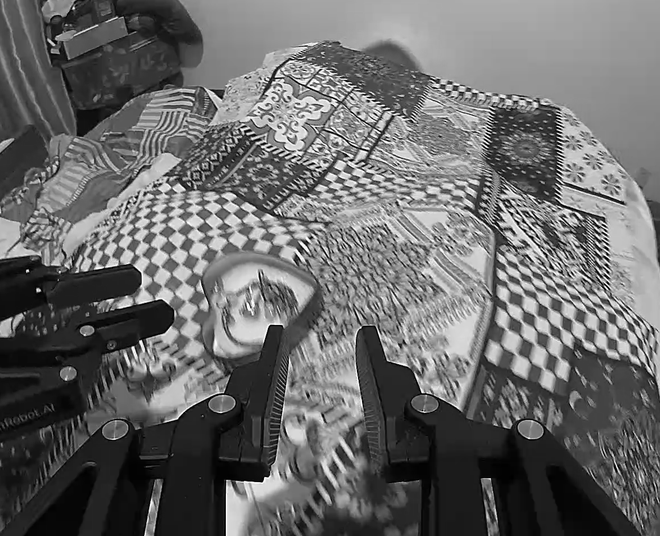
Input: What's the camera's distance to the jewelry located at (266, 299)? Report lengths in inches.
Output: 10.8 inches
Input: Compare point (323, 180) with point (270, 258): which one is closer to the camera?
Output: Point (270, 258)
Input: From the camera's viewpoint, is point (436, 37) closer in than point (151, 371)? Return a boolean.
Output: False
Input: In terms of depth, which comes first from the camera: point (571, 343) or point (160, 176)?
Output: Point (571, 343)
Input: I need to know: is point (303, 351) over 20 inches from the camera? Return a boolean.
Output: False
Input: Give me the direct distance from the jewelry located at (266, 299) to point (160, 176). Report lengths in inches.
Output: 14.1 inches
